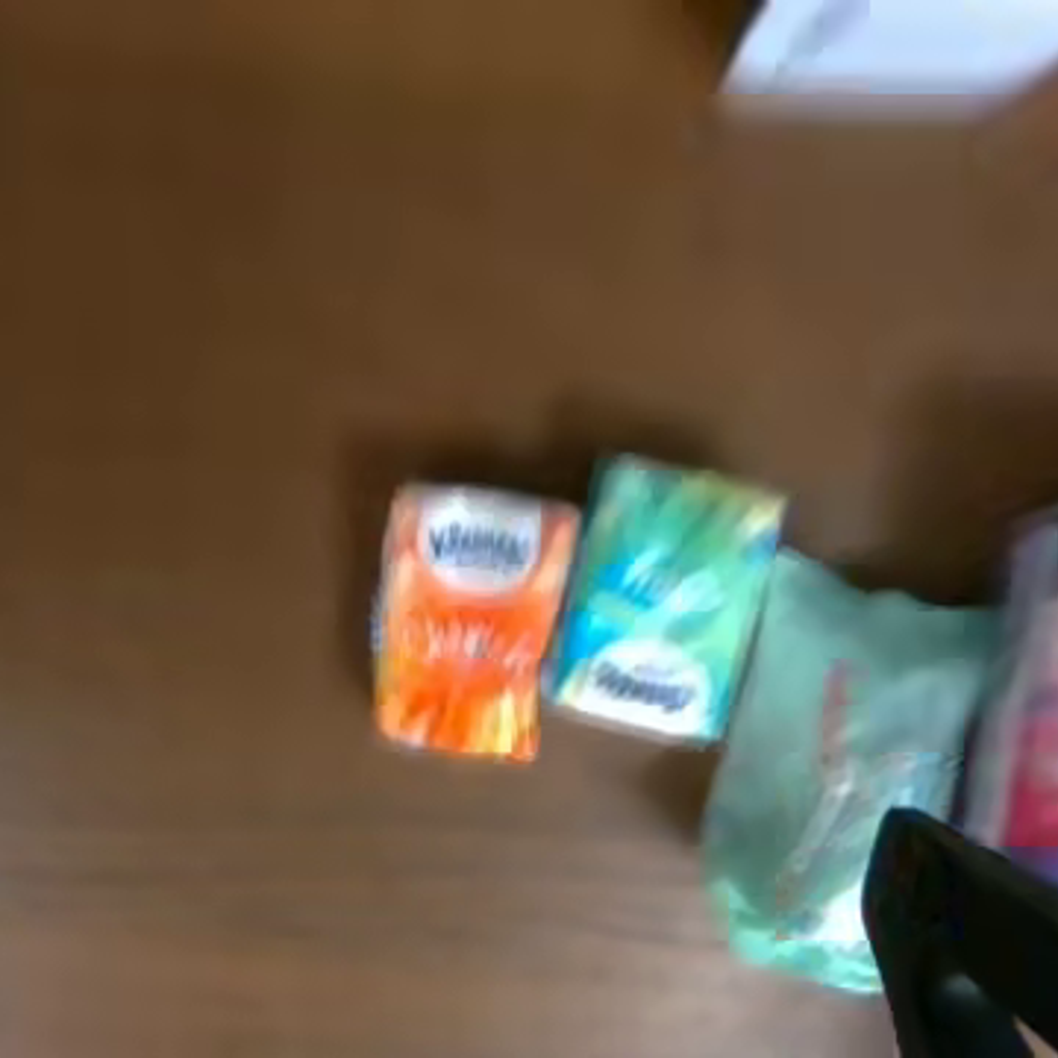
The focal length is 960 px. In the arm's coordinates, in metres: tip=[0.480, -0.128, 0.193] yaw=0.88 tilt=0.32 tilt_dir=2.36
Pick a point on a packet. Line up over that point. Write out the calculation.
Packet: at (480, 542)
Going straight down, the gripper lands at: (380, 561)
Offset right in the picture ≈ 0.028 m
Offset up in the picture ≈ 0.007 m
Picture right, in the arm's axes = (cos(yaw), sin(yaw)) = (cos(0.88), sin(0.88)) = (0.637, 0.771)
Picture up, in the arm's axes = (-sin(yaw), cos(yaw)) = (-0.771, 0.637)
Move = offset right * picture right + offset up * picture up = 0.028 * (0.637, 0.771) + 0.007 * (-0.771, 0.637) = (0.012, 0.026) m
Target = tip + move = (0.480, -0.128) + (0.012, 0.026) = (0.492, -0.102) m
Distance to move = sqrt(0.012^2 + 0.026^2) = 0.029 m
Already lined up (within 0.02 m)? 0.029 >= 0.02, so no
